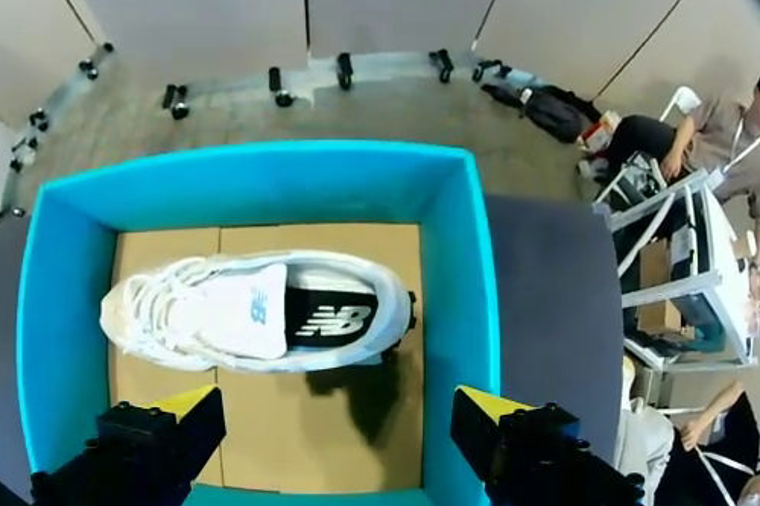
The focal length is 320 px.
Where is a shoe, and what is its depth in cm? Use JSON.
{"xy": [281, 310], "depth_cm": 20.4}
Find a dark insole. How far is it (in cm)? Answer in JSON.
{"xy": [326, 319], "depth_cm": 26.3}
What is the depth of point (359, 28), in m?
1.037
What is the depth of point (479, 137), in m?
1.257
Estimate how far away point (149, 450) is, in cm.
6.3
